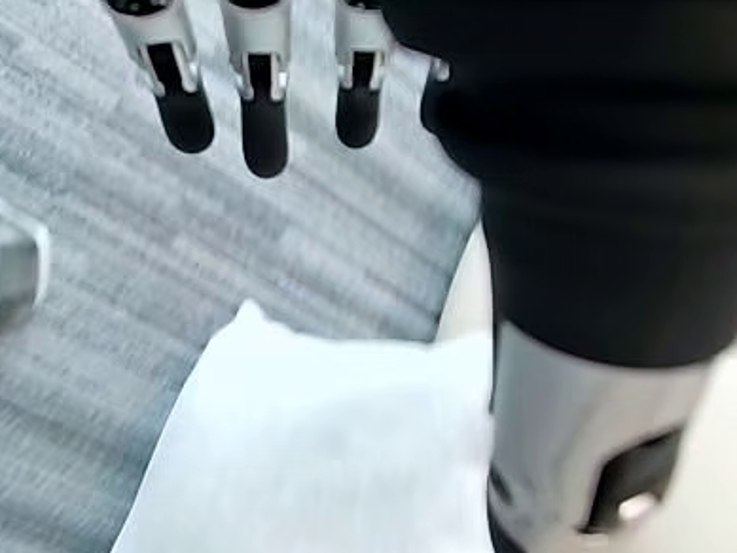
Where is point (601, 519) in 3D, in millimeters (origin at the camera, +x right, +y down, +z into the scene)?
(33, 35, 88)

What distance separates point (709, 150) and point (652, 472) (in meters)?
0.049

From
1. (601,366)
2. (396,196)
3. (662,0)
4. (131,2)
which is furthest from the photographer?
(396,196)

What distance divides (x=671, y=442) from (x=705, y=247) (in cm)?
3.4

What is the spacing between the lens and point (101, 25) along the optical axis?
1.741 feet

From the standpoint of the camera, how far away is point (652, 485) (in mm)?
84

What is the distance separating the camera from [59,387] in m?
0.466

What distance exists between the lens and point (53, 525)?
0.450 metres

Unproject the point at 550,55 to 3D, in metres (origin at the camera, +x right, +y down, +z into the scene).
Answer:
(0.015, -0.019, 0.051)

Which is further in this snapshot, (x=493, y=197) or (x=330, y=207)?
(x=330, y=207)

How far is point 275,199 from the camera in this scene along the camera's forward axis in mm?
618

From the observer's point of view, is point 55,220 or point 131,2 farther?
point 55,220

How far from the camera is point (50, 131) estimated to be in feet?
1.607

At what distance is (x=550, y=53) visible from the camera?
5.1 centimetres

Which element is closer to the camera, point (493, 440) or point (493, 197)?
point (493, 197)

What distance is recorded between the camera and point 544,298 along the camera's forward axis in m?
0.066

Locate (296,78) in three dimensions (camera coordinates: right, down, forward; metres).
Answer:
(-0.083, -0.228, 0.657)

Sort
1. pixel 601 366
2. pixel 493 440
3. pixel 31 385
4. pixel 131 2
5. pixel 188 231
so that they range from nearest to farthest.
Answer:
pixel 601 366, pixel 493 440, pixel 131 2, pixel 31 385, pixel 188 231

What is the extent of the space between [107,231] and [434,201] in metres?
0.409

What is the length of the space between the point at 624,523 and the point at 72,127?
21.22 inches

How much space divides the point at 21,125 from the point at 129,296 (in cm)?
17.2

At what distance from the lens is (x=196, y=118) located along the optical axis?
167mm
